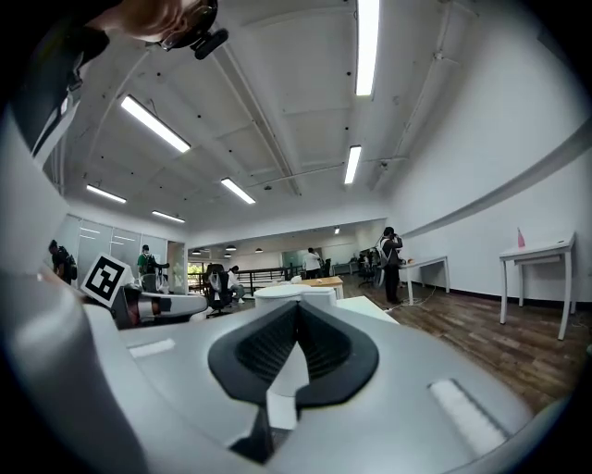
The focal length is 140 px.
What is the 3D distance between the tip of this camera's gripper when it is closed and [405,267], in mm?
2636

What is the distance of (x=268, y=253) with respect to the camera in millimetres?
4513

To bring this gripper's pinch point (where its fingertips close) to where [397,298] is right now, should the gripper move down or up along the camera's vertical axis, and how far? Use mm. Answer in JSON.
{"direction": "down", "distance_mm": 1195}

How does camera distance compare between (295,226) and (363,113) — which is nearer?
(363,113)

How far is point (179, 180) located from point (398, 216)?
6.006m

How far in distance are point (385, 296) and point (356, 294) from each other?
0.833 metres

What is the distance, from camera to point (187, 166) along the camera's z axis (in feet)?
8.548

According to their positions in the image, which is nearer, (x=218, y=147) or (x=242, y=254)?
(x=218, y=147)

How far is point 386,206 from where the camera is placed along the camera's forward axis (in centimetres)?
367.9

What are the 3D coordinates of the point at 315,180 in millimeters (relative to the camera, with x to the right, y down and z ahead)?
(465, -1450, 3616)

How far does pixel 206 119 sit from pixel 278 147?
4.416ft

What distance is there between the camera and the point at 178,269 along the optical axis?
425.7 cm

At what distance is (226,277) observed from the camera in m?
2.371

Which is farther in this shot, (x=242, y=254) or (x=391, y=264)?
(x=242, y=254)

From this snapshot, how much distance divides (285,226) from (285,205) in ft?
2.235

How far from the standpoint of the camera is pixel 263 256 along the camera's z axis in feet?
14.803

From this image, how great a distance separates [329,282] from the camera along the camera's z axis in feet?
5.603

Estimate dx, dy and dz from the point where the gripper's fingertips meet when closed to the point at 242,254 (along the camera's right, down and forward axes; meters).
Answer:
(-1.932, 0.655, 4.524)

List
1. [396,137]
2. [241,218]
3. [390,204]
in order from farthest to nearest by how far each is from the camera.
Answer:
[241,218] > [390,204] > [396,137]

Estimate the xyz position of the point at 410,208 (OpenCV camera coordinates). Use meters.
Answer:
(2.570, -0.576, 2.697)

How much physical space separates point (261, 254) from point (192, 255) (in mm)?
2830

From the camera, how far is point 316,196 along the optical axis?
4.116m

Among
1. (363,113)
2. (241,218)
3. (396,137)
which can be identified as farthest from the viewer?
(241,218)

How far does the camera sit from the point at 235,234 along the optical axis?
14.170 ft

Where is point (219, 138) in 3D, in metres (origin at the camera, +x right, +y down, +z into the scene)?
(-1.462, -1.766, 2.090)

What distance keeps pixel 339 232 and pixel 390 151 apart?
3.195 m

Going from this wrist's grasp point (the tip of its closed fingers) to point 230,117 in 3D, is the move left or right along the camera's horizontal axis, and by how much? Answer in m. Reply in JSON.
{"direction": "left", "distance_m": 1.081}
